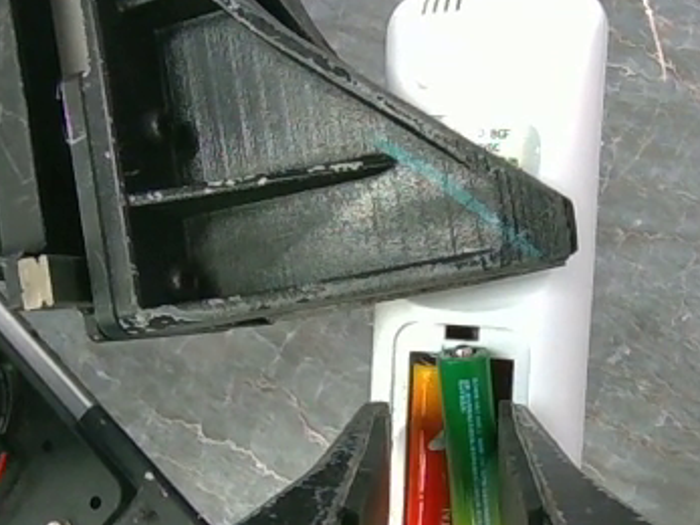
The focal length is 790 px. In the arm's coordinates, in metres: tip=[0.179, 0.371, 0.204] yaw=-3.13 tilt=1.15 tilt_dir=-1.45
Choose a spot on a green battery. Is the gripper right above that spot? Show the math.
Green battery: at (469, 414)
Going straight down, the gripper lands at: (444, 423)
Offset right in the picture ≈ 0.005 m
Offset up in the picture ≈ 0.002 m
Picture right, in the arm's axes = (cos(yaw), sin(yaw)) = (cos(-3.13), sin(-3.13)) = (-1.000, -0.012)
Picture up, in the arm's axes = (-sin(yaw), cos(yaw)) = (0.012, -1.000)
Move = offset right × picture right + offset up × picture up = 0.005 × (-1.000, -0.012) + 0.002 × (0.012, -1.000) = (-0.005, -0.002) m
Target = tip + move = (0.179, 0.371) + (-0.005, -0.002) = (0.174, 0.369) m
Distance to move = √((-0.005)² + (-0.002)²) = 0.005 m
Lined up (within 0.02 m)? 0.005 < 0.02, so yes
